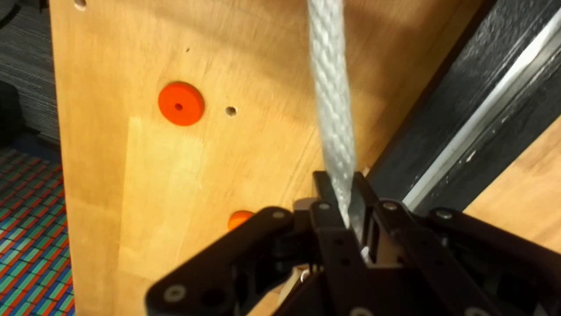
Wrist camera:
the spot at pixel (498, 235) camera range: 11 cm
depth diff the spot at pixel (45, 114) - the spot at pixel (409, 163): 108 cm
depth of the spot at pixel (198, 56): 25 cm
